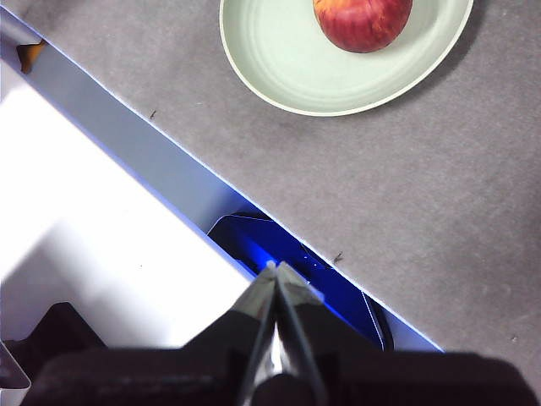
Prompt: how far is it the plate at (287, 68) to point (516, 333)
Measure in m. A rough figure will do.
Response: 0.26 m.

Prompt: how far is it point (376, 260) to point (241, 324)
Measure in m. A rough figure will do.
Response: 0.22 m.

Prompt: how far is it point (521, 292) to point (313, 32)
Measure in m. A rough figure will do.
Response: 0.26 m.

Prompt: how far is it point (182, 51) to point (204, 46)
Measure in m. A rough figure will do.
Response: 0.02 m.

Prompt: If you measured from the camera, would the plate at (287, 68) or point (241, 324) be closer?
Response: Point (241, 324).

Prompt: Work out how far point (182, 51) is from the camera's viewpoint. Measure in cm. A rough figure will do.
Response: 37 cm.

